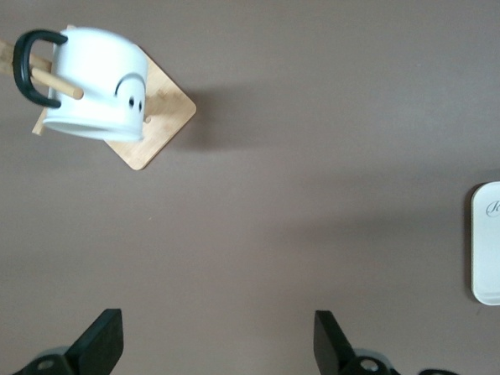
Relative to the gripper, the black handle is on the left.
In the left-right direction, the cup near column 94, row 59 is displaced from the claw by 11.9 centimetres to the left.
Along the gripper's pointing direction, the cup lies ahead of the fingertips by 13.9 centimetres.
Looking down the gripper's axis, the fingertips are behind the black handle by 10.7 centimetres.
